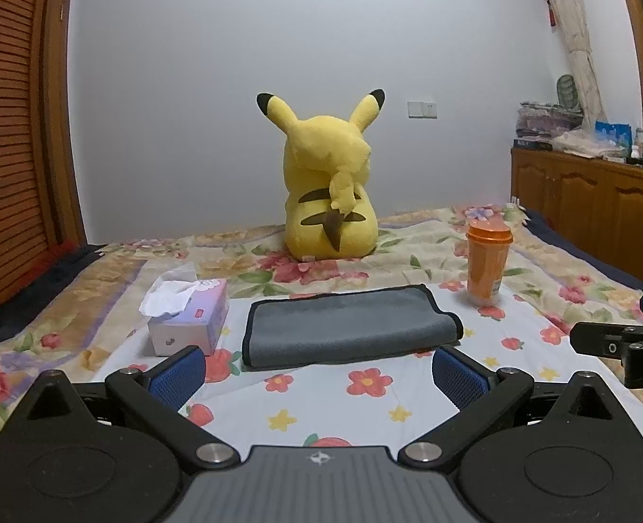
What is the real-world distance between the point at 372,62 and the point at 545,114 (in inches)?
38.69

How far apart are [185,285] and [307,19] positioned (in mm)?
1648

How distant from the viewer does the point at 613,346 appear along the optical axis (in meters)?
0.139

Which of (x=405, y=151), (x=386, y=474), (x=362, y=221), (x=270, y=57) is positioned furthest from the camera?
(x=405, y=151)

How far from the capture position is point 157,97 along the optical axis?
1.578m

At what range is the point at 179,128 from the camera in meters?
1.654

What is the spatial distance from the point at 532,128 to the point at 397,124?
80.8 centimetres

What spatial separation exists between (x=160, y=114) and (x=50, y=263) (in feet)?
3.900

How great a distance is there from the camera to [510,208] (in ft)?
3.687

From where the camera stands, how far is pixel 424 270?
2.489ft

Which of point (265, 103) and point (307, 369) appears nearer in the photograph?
point (307, 369)

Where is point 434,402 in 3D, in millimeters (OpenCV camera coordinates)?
(125, 156, 356)

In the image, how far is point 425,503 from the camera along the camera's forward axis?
0.045 m

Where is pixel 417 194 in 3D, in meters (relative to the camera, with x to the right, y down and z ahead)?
(0.536, -0.375, 1.912)

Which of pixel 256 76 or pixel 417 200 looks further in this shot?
pixel 417 200

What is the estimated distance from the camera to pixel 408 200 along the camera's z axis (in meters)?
1.921

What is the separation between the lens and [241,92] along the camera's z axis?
5.360 ft
